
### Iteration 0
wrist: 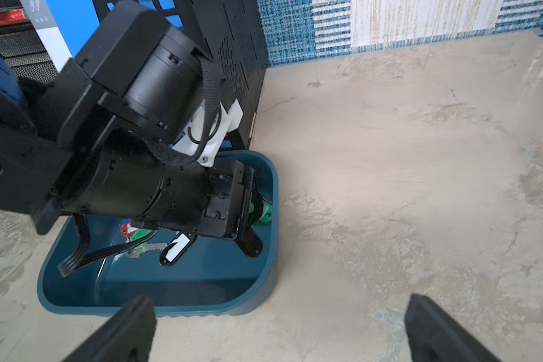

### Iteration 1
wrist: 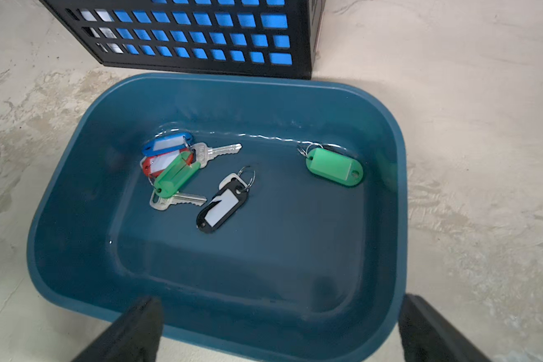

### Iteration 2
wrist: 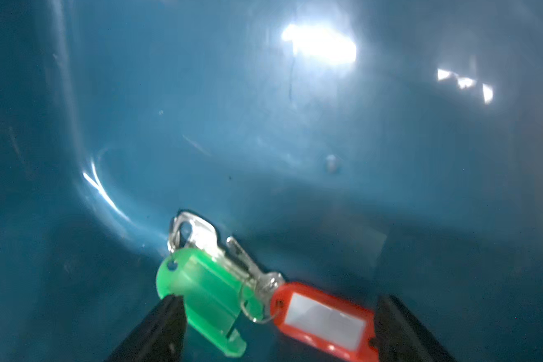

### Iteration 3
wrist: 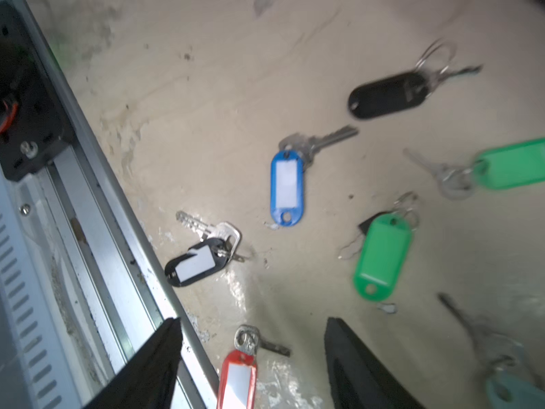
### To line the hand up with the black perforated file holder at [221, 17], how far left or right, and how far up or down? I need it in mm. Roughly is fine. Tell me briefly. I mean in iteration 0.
74 millimeters left and 76 millimeters up should do it.

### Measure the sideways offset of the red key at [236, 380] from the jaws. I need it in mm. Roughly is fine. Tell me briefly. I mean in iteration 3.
11 millimeters left, approximately.

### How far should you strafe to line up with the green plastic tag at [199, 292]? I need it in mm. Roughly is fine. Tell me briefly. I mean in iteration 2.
Close to 31 millimeters left.

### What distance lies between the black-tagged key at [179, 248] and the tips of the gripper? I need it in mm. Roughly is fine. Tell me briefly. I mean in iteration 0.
That's about 276 millimeters.

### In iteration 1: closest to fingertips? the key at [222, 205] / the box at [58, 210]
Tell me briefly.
The key.

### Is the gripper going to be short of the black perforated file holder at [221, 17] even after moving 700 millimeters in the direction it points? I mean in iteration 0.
no

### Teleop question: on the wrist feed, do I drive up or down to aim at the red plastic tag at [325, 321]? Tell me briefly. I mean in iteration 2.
That's a move down.

